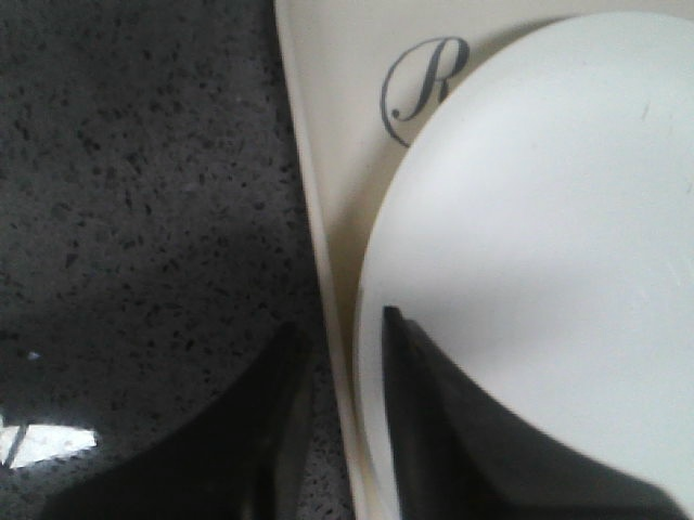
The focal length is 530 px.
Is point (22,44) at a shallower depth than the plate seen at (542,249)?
yes
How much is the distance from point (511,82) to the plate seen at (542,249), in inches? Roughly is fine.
2 inches
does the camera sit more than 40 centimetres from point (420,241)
no
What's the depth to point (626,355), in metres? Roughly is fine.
0.17 metres
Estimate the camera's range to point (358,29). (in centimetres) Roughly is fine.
15 centimetres
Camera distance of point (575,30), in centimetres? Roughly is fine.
16 centimetres
